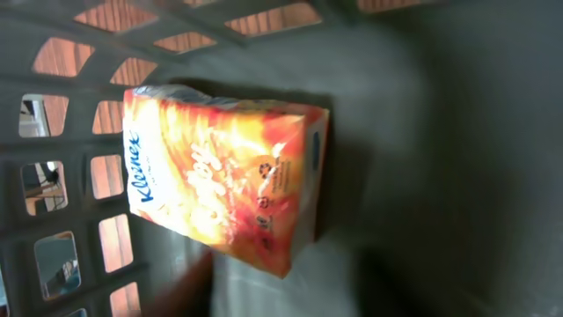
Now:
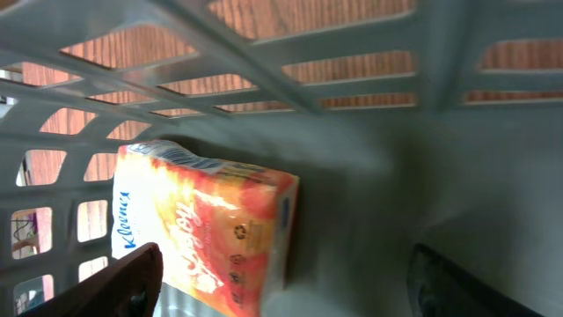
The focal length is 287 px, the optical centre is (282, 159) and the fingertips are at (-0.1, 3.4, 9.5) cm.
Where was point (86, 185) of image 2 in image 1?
[96, 138]
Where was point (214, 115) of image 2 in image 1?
[226, 43]
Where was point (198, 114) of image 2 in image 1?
[208, 43]
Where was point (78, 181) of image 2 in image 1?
[87, 134]
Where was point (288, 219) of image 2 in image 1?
[319, 160]
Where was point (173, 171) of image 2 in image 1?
[184, 109]
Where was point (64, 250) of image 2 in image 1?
[81, 207]
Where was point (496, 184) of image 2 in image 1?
out of view
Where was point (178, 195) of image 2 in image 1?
[191, 136]
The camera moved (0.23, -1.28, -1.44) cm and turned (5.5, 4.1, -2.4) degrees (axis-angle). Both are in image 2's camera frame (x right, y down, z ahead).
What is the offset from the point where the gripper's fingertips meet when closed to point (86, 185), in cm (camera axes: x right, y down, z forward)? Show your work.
In image 1: (96, 138)
Lens distortion: small
With the camera's turn undone = (96, 138) rotated by (-5.5, -4.1, 2.4) degrees = (67, 157)
Parallax in y = 157 - 185 = -28 px
Pixels from centre = 157 - 159 = -2 px
Depth = (focal length * move down - pixels from centre * move ahead) / parallax = (287 * (-1.28) - (-2) * (-1.44)) / (-28) = (-367.36 - 2.88) / (-28) = -370.24 / (-28) = 13.2 cm
Right of the camera = (x - centre x) * depth / focal length = (86 - 282) * 13.2 / 287 = -9.0 cm
Down from the camera = (y - centre y) * depth / focal length = (185 - 159) * 13.2 / 287 = 1.2 cm
From the fingertips = (right, down, depth) - fingertips = (-9.0, 1.2, 13.2) - (-0.1, 3.4, 9.5) = (-8.9, -2.2, 3.7) cm
Would the fingertips close on that exact spot? no
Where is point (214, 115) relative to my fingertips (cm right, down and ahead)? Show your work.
In image 1: (226, 43)
Lens distortion: small
With the camera's turn undone = (226, 43) rotated by (-5.5, -4.1, 2.4) degrees = (211, 70)
Parallax in y = 70 - 115 = -45 px
Pixels from centre = 70 - 159 = -89 px
Depth = (focal length * move down - pixels from centre * move ahead) / parallax = (287 * (-1.28) - (-89) * (-1.44)) / (-45) = (-367.36 - 128.16) / (-45) = -495.52 / (-45) = 11.0 cm
Right of the camera = (x - centre x) * depth / focal length = (214 - 282) * 11.0 / 287 = -2.6 cm
Down from the camera = (y - centre y) * depth / focal length = (115 - 159) * 11.0 / 287 = -1.7 cm
From the fingertips = (right, down, depth) - fingertips = (-2.6, -1.7, 11.0) - (-0.1, 3.4, 9.5) = (-2.5, -5.1, 1.5) cm
Would the fingertips close on that exact spot? no
